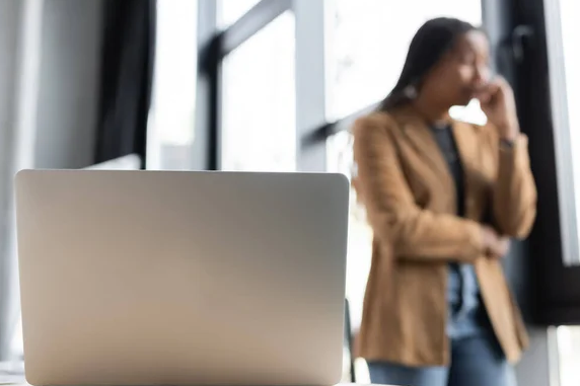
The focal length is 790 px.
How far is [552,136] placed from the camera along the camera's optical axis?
6.65 ft

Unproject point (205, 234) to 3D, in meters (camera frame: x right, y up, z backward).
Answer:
(-0.11, -0.05, -0.99)

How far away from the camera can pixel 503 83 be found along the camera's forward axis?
1922 mm

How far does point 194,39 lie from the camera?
395cm

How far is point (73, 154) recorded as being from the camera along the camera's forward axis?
4299 mm

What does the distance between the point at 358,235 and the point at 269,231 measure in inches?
69.2

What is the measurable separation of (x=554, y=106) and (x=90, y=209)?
4.70 ft

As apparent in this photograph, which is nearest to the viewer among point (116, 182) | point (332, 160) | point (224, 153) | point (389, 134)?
point (116, 182)

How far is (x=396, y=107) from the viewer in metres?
1.98

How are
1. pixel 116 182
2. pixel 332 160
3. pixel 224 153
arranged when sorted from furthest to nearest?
pixel 224 153, pixel 332 160, pixel 116 182

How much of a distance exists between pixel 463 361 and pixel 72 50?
3.26 meters

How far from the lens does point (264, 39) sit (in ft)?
11.4

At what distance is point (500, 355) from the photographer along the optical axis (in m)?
1.80

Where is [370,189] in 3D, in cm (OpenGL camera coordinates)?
(19, 1, -188)

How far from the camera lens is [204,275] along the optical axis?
99 cm

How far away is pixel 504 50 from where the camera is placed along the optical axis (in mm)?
2141

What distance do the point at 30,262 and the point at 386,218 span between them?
3.32ft

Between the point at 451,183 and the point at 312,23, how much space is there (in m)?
1.38

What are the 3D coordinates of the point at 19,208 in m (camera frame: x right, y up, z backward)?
(-0.33, -0.02, -0.98)

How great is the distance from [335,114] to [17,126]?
1.94 m

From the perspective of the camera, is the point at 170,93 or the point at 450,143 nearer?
the point at 450,143

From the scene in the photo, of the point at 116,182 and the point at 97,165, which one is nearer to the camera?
the point at 116,182

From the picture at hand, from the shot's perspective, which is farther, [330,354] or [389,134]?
[389,134]
